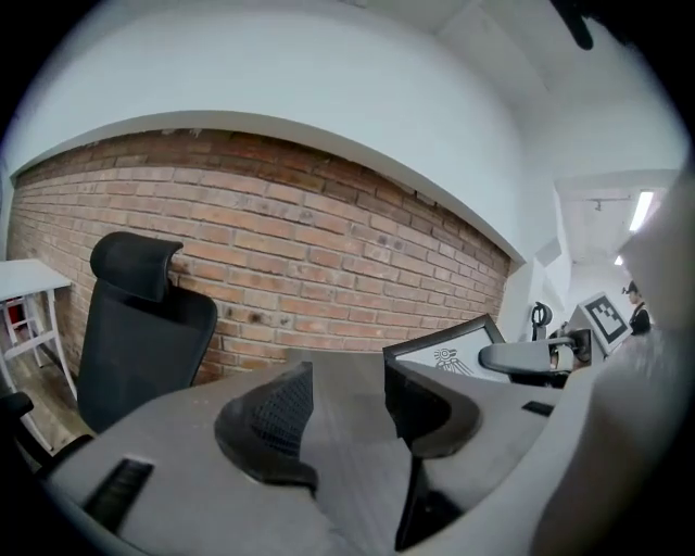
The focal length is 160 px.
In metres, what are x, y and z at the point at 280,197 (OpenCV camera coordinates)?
(-0.219, -0.262, 0.474)

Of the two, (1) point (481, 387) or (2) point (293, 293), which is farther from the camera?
(2) point (293, 293)

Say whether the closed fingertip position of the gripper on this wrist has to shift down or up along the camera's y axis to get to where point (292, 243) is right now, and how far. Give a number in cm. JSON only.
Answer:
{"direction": "up", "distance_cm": 16.4}

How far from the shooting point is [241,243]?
0.454 metres

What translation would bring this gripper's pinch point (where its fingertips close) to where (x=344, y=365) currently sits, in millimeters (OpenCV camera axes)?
(-21, 237, 394)

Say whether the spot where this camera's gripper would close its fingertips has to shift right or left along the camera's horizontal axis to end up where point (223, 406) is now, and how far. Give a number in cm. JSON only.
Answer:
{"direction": "left", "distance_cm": 5.5}

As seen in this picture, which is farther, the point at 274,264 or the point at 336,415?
the point at 274,264

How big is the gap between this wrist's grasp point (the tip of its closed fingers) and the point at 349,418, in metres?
0.307

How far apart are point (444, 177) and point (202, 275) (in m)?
0.899

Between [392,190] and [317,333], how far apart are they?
61.7cm

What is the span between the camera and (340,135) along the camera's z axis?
372mm

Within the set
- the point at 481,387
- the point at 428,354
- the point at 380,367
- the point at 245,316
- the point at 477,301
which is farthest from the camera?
the point at 477,301

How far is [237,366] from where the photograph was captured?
478mm

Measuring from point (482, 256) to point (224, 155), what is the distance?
1325 mm

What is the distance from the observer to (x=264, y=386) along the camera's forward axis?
0.211 ft

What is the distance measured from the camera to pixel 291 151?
1.505 feet

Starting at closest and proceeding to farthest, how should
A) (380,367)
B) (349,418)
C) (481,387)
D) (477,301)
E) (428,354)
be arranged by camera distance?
(481,387) → (428,354) → (349,418) → (380,367) → (477,301)

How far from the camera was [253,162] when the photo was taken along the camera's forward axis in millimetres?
427

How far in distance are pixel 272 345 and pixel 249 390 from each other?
53.9 cm

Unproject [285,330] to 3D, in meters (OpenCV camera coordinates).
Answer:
(-0.217, 0.180, 0.524)

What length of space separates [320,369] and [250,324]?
0.275m

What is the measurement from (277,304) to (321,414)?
35.0 centimetres

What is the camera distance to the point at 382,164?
468mm

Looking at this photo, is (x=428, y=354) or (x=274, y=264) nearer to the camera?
(x=428, y=354)

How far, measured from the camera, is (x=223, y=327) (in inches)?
17.97

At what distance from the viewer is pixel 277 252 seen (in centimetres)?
49.3

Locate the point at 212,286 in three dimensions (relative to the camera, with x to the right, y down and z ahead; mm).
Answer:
(-437, 26, 436)
